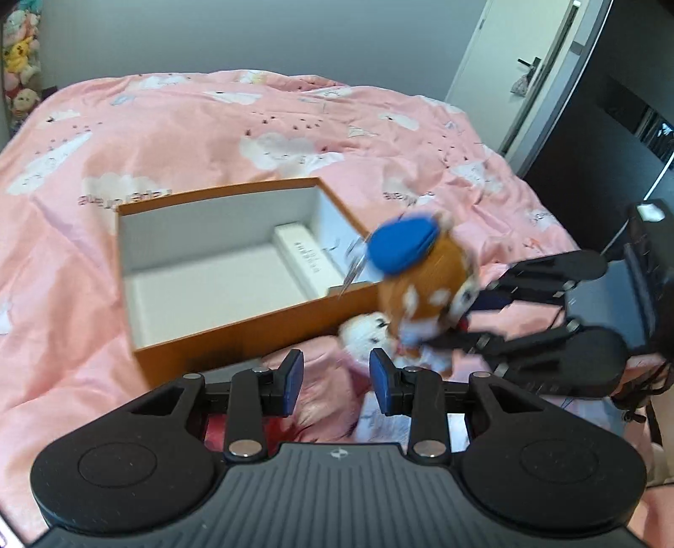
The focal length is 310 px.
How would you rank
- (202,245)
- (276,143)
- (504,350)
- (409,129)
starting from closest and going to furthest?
(504,350), (202,245), (276,143), (409,129)

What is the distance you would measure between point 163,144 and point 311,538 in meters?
0.580

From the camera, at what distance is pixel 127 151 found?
0.391m

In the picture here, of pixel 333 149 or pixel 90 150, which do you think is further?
pixel 333 149

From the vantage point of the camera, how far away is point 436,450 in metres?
0.059

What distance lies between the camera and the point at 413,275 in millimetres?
198

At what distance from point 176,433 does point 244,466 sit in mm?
19

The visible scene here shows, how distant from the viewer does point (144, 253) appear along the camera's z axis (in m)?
0.346

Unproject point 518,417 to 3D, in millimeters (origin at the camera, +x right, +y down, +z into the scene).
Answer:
(44, 34, 64)

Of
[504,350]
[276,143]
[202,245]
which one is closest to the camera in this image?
[504,350]

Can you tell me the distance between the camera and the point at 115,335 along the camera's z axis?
11.22 inches

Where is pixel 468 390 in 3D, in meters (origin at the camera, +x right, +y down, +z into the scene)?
(0.040, 0.035, 0.090)

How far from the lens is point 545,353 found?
0.531 ft

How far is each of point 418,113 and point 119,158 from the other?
96.9 cm

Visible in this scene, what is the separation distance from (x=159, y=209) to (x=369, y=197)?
1.081ft

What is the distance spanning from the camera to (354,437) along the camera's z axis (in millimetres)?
268

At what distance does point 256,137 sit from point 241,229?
0.249 m

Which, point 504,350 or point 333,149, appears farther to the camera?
point 333,149

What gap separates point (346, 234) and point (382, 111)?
0.737 metres

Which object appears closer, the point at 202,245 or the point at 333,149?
the point at 202,245

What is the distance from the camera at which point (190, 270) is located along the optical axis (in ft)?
1.255

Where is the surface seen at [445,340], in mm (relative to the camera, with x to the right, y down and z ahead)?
(74, 43, 217)

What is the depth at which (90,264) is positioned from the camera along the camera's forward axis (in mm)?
307
